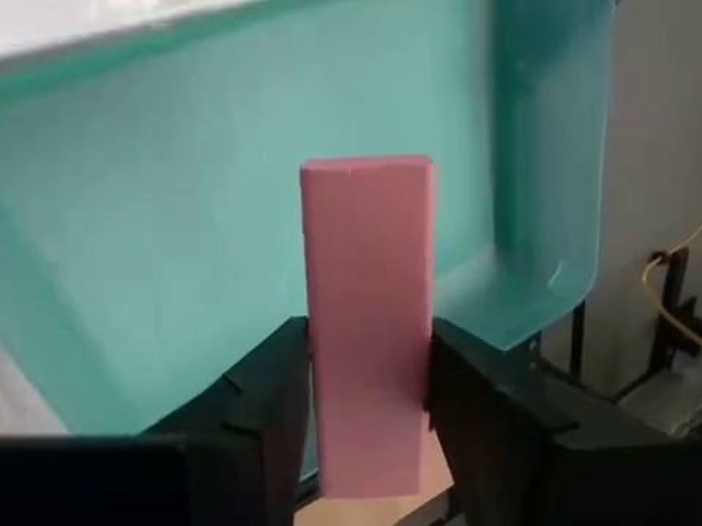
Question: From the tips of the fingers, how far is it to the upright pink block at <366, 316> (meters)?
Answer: 0.017 metres

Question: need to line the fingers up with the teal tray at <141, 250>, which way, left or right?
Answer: left

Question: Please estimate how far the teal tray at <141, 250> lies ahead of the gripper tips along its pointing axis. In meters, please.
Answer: 0.102 metres

